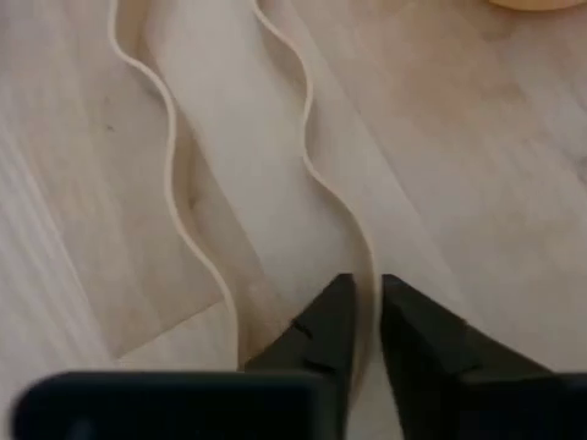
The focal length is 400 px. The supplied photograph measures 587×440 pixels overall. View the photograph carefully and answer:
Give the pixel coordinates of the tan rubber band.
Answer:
(366, 246)

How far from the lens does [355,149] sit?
0.101 metres

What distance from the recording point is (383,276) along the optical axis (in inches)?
3.98

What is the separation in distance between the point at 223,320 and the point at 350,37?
0.080 meters

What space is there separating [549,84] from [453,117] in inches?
1.21

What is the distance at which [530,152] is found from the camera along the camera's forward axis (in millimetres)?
99

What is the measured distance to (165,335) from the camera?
9.9cm

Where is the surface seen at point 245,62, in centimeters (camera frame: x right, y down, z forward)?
(-1.3, -4.2, 10.6)

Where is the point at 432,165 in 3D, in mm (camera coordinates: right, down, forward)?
(36, -14, 99)

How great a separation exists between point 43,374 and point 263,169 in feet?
0.242

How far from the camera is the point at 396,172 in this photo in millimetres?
99

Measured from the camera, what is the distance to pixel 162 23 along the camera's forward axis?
112 mm

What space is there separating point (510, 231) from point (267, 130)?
67 mm

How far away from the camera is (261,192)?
0.333 ft

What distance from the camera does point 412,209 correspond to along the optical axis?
98mm
